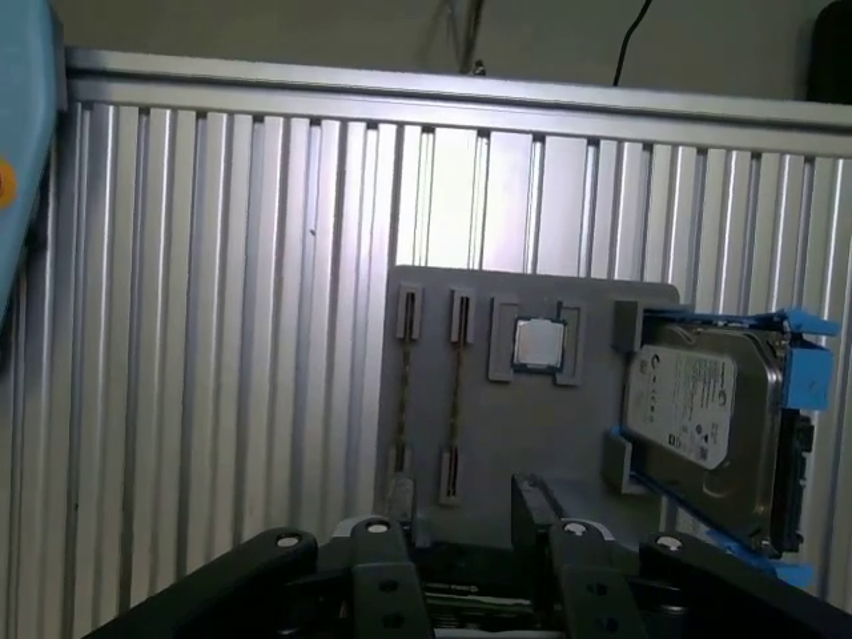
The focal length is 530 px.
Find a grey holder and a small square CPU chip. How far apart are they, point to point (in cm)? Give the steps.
Grey holder: at (533, 300), depth ~ 36.5 cm
Small square CPU chip: at (539, 344), depth ~ 35.8 cm
Offset across the image ~ 3.0 cm
Depth offset = 36.5 - 35.8 = 0.7 cm
Straight-line distance = sqrt(offset across the image**2 + depth offset**2) = sqrt(3.0**2 + 0.7**2) = 3.1 cm
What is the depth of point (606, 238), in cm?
37.4
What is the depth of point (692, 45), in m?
1.017
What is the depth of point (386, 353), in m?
0.369
